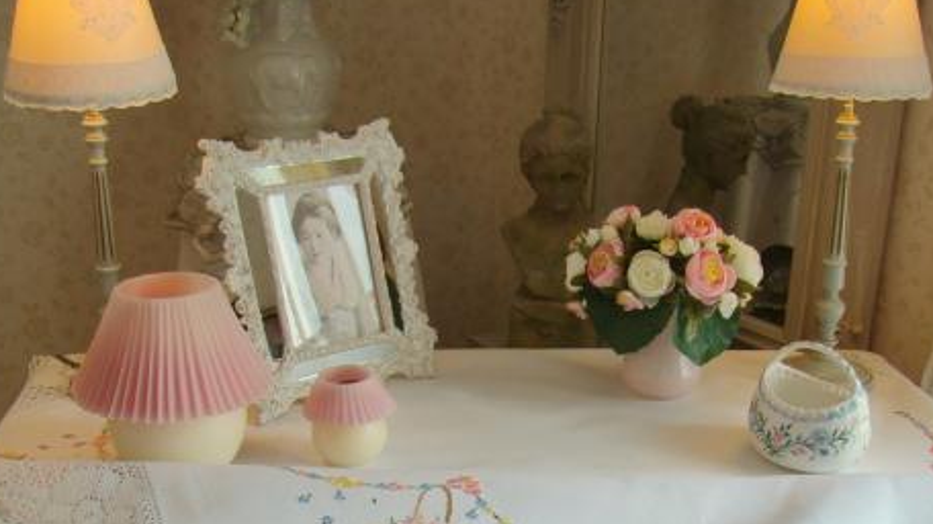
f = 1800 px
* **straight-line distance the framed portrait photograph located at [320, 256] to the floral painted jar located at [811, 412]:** 1.5 feet
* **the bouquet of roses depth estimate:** 5.1 feet
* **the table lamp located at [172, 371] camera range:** 4.6 feet
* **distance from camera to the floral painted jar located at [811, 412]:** 4.8 feet
